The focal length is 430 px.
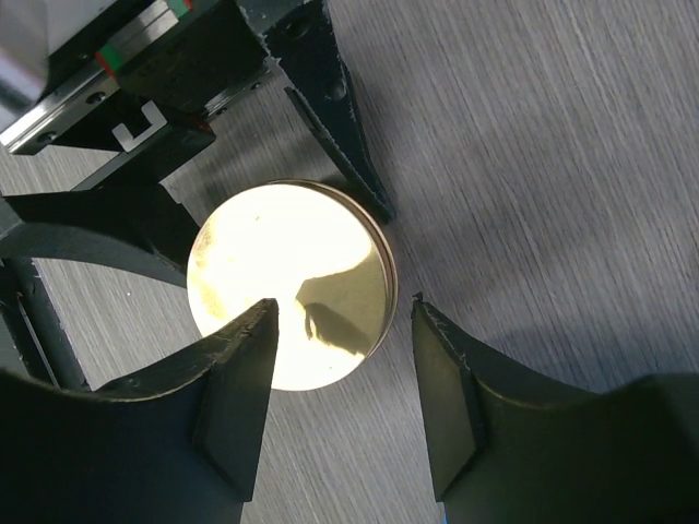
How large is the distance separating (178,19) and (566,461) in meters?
0.13

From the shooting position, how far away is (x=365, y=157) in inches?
6.88

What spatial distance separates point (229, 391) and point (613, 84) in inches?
7.90

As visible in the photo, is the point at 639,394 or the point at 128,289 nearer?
the point at 639,394

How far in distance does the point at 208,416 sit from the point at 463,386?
0.05 meters

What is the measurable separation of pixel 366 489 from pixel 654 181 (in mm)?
215

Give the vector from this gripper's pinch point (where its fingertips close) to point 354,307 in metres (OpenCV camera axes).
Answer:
(0.004, -0.001, 0.008)

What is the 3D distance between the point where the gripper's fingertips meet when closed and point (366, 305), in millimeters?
11

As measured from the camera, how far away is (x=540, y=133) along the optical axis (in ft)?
0.64

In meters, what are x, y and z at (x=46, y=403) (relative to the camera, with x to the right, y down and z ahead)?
(-0.029, 0.014, 0.041)

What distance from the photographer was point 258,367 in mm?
118

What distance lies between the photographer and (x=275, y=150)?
0.736ft

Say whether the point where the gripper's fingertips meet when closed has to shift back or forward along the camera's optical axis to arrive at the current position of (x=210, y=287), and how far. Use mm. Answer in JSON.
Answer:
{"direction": "forward", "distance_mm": 19}

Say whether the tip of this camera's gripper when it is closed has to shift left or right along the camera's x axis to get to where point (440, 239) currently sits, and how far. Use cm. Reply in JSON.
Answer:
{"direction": "right", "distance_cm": 4.7}

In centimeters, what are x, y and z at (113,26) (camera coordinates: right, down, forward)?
(-6.3, -6.2, 11.1)

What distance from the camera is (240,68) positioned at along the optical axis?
0.15 m

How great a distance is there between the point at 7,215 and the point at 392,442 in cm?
20.1

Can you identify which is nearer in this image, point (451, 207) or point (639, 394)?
point (639, 394)

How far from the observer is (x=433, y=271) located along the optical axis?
216mm

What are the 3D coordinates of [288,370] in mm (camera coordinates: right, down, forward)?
(-24, 43, 167)

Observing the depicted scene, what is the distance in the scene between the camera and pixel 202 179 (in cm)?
23.6

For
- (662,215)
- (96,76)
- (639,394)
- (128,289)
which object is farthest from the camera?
(128,289)

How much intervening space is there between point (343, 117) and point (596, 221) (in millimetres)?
128

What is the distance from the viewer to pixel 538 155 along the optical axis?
0.647 ft

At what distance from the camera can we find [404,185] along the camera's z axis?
0.21 metres

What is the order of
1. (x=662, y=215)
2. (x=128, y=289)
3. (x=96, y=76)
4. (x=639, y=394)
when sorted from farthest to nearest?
(x=128, y=289), (x=662, y=215), (x=96, y=76), (x=639, y=394)

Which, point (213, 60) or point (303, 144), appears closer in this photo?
point (213, 60)
